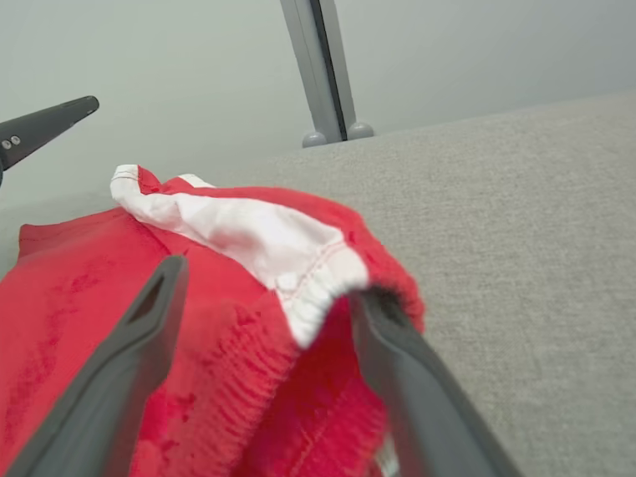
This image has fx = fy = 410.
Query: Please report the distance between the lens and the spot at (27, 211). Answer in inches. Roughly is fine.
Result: 15 inches.
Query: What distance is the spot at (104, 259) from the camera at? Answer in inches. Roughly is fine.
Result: 11 inches.
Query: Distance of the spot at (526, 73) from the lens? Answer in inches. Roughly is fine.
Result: 22 inches.
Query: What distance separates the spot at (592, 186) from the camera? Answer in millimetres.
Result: 226 millimetres.
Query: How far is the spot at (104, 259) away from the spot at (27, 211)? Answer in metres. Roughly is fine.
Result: 0.19 metres.
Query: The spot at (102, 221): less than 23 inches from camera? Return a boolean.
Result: True
